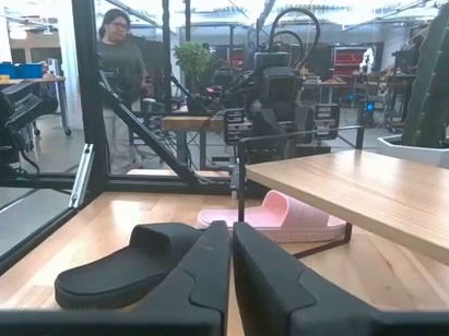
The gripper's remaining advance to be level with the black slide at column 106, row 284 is 0.236 m.
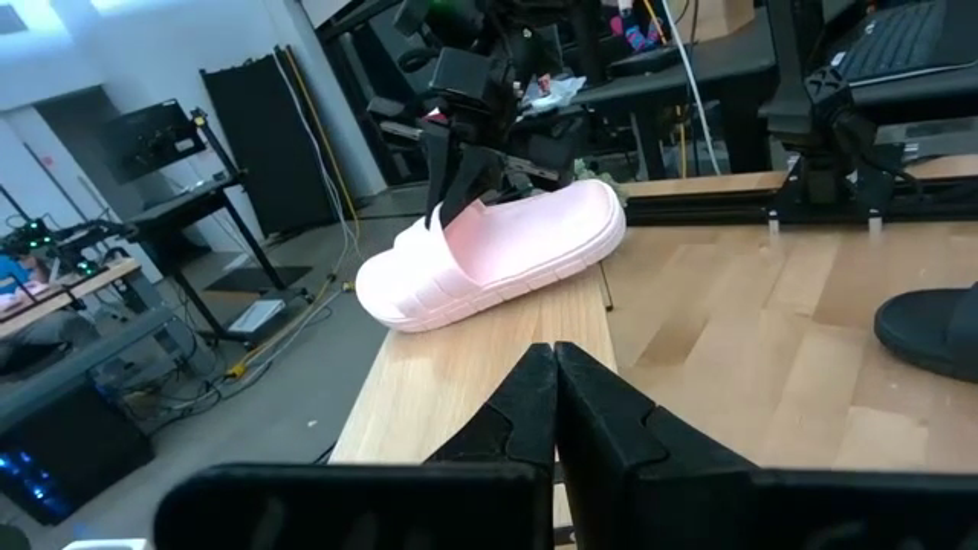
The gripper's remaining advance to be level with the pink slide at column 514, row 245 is 0.325 m.
